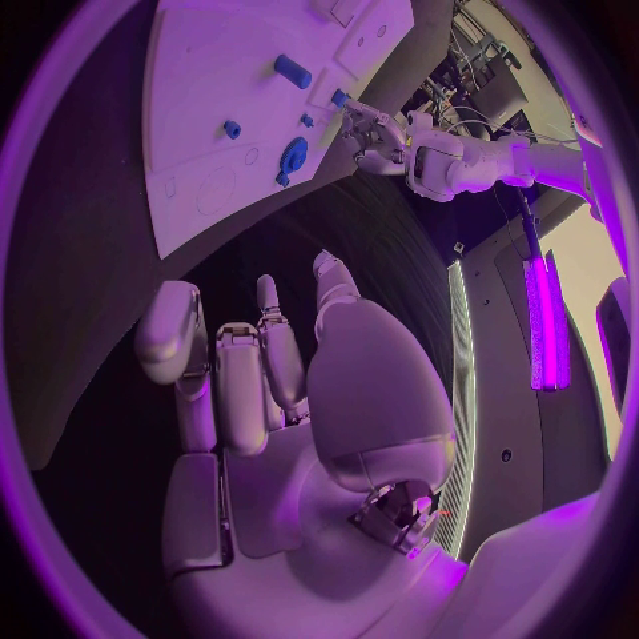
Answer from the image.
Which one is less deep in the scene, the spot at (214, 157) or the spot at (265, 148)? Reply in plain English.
I'd say the spot at (214, 157).
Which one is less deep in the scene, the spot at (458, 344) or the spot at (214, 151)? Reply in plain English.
I'd say the spot at (214, 151).
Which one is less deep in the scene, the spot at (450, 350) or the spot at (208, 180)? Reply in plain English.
I'd say the spot at (208, 180).
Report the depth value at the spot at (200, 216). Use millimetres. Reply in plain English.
Its depth is about 201 mm.
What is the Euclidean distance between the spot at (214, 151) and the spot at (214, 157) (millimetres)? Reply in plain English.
It's about 8 mm.
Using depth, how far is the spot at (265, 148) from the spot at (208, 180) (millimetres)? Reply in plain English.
My estimate is 94 mm.
